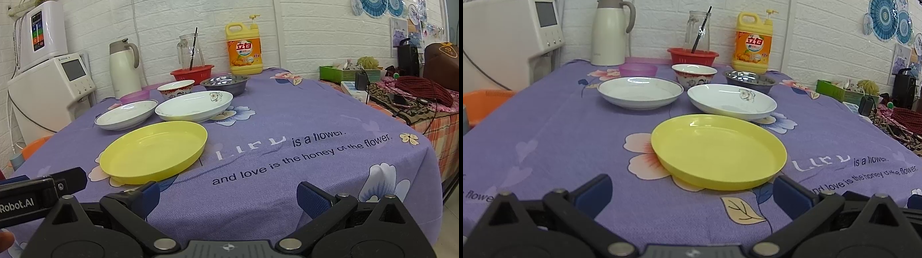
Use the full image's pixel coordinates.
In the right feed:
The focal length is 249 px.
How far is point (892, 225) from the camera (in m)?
0.063
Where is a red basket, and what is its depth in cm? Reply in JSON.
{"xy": [692, 56], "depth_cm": 81.1}
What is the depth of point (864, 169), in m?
0.318
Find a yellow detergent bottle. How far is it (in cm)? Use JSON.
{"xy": [752, 41], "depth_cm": 90.1}
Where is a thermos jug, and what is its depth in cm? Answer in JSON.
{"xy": [610, 29], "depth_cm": 78.5}
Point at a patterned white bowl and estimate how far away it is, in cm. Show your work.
Position in the image: (694, 74)
Endpoints: (675, 76), (714, 76)
Size in the image = 714 − 675 = 39 px
Real size ≈ 9.3 cm
Depth = focal length × real size ÷ size in the image = 249 × 9.3 ÷ 39 = 59.4 cm
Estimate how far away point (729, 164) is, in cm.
31.1
